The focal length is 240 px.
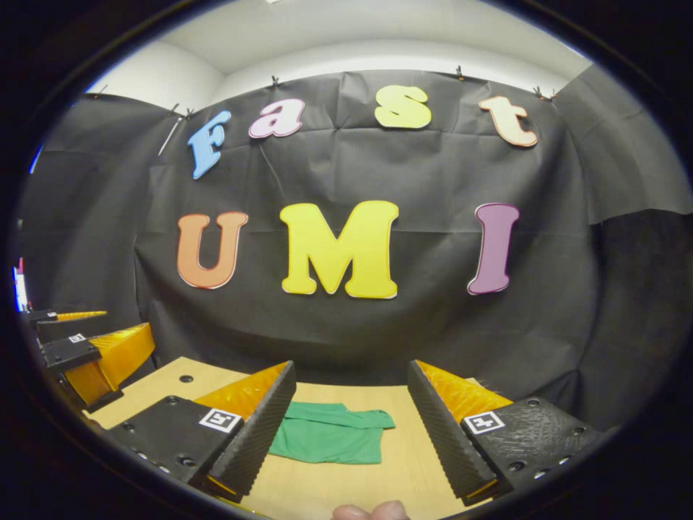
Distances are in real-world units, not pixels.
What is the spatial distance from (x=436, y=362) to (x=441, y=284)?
0.892 feet

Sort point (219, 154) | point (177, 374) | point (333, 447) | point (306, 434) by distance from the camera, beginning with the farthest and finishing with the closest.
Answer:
point (219, 154) > point (177, 374) > point (306, 434) > point (333, 447)

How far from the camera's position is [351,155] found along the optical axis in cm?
62.1

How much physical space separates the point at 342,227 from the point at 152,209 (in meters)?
0.839

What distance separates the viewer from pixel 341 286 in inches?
24.53

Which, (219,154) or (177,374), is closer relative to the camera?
(177,374)

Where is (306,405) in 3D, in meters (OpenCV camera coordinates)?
(-0.106, 0.421, 0.497)

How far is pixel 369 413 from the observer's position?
45.7 cm

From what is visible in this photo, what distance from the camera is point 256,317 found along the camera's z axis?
2.184 feet

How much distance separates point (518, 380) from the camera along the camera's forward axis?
1.676ft

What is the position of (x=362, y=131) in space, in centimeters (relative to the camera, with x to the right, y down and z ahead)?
(4.8, -44.5, 62.0)

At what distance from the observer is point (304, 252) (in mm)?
641

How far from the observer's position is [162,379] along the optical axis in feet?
1.610

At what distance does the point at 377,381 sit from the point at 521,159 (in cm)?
89.5

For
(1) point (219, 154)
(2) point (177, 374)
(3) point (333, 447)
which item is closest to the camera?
(3) point (333, 447)

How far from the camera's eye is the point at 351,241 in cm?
61.1

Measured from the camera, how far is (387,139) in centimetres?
60.7

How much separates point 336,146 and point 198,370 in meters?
0.939

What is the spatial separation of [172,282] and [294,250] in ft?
1.675

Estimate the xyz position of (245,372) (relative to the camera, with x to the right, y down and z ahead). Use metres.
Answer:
(-0.362, 0.438, 0.691)

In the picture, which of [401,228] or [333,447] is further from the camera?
[401,228]

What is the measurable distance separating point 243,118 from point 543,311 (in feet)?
4.211

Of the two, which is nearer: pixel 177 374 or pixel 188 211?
pixel 177 374
